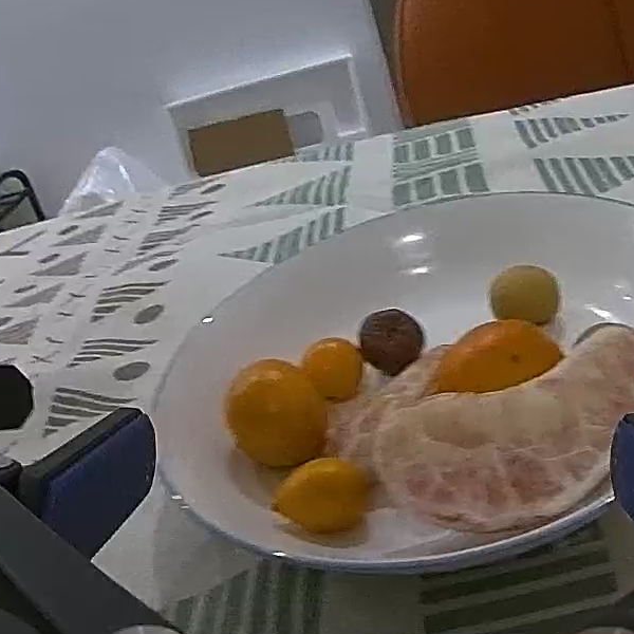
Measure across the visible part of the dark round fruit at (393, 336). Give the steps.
Actual size ≈ 2.6 cm
Opposite edges: (364, 361), (415, 319)
Size in pixels = sqrt((415 - 364)^2 + (361 - 319)^2) = 66 px
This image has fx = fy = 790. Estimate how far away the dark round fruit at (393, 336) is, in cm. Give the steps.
Distance from the camera = focal length * actual size / size in pixels = 790 * 2.6 / 66 = 31.1 cm
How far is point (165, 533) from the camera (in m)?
0.26
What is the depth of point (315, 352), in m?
0.30
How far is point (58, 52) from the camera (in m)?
1.81
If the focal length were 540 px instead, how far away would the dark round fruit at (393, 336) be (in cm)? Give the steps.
Distance from the camera = focal length * actual size / size in pixels = 540 * 2.6 / 66 = 21.3 cm
